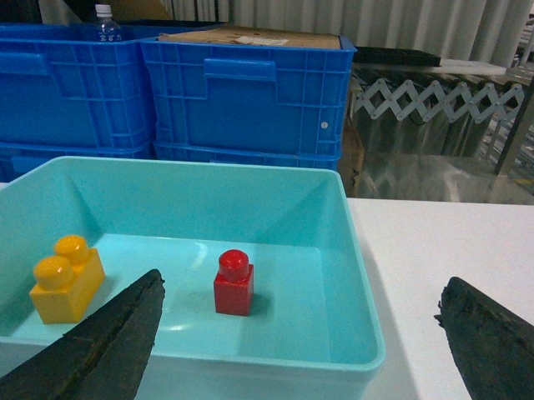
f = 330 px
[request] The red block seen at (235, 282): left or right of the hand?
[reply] From what I can see, left.
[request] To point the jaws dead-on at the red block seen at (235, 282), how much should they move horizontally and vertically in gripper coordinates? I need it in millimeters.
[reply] It's 44 millimeters left and 129 millimeters down.
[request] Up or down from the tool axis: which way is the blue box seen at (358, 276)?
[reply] Move down.
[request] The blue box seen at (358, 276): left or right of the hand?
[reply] From what I can see, right.
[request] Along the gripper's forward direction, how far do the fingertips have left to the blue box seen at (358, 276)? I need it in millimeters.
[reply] About 92 millimeters, forward only.
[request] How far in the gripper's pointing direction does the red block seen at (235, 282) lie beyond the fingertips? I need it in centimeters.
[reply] I'd say 14.0 centimeters.
